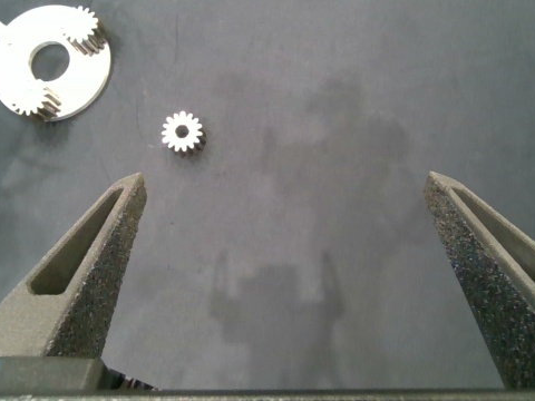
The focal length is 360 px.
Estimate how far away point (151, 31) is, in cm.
41.8
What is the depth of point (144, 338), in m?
0.370
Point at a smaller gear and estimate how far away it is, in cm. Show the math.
Pixel: (37, 104)
Edge pixels: (17, 93), (59, 105)
Size in pixels = sqrt((59 - 17)**2 + (105 - 93)**2) = 44 px
Physical size ~ 4.9 cm
Distance from the camera = focal length * physical size / size in pixels = 360 * 4.9 / 44 = 40.1 cm
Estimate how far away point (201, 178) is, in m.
0.391
